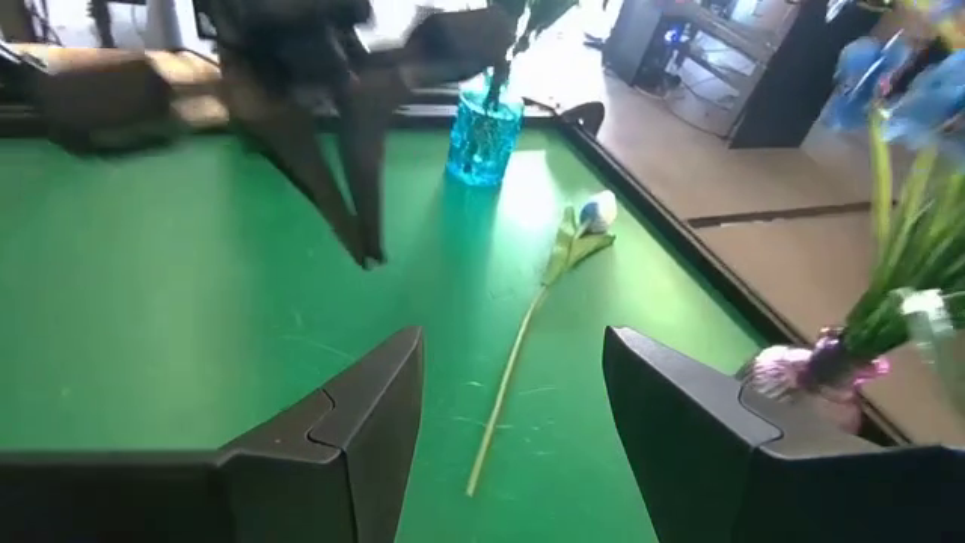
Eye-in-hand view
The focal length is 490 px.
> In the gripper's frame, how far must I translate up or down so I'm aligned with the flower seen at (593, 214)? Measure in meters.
0.068m down
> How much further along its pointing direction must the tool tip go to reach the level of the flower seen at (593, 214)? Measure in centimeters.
~38.3cm
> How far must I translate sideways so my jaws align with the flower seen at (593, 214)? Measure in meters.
0.103m to the right
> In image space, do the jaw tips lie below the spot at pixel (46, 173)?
yes
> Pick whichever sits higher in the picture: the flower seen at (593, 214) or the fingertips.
the flower seen at (593, 214)
